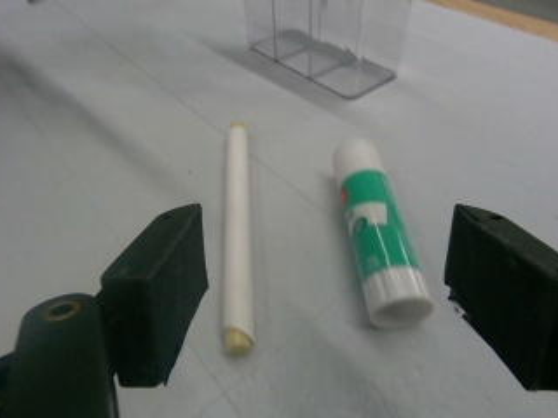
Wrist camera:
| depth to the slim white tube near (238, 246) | 175 mm |
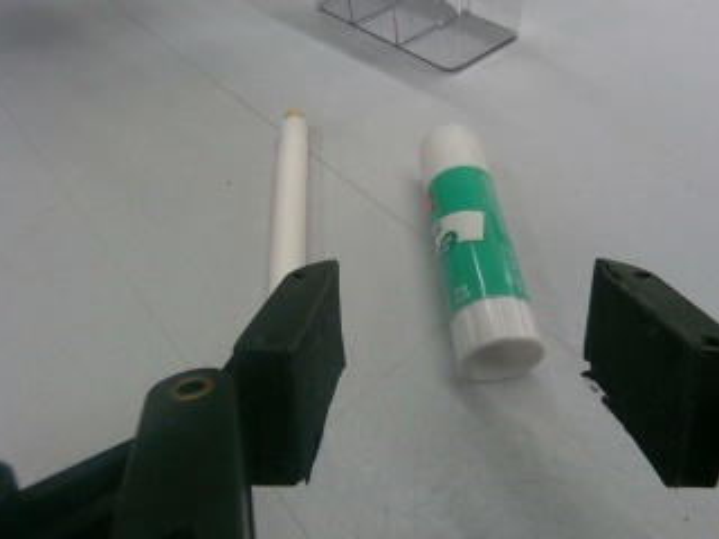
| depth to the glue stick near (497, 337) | 131 mm |
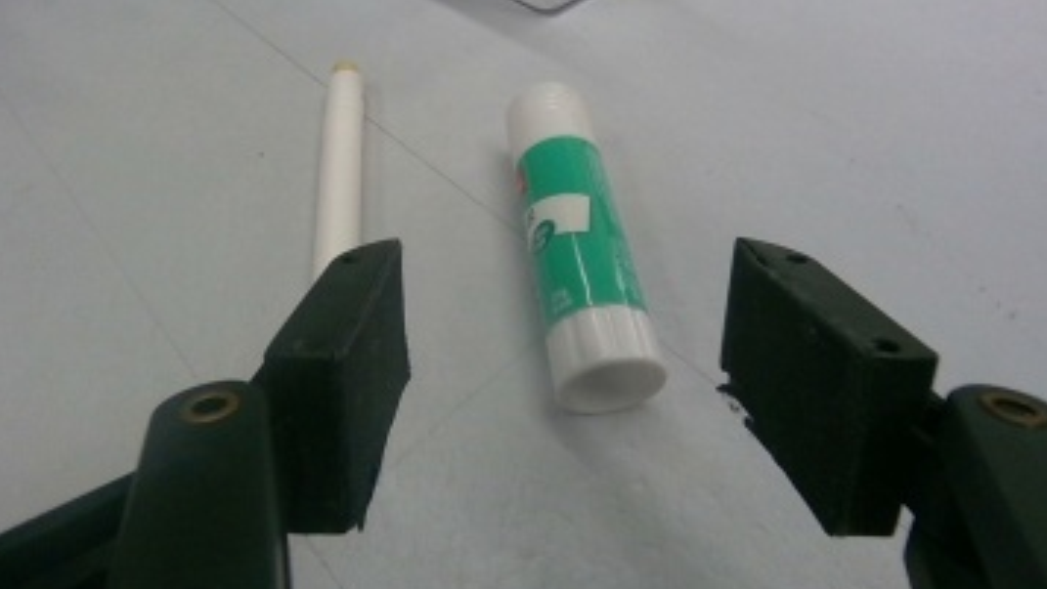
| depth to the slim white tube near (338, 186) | 189 mm |
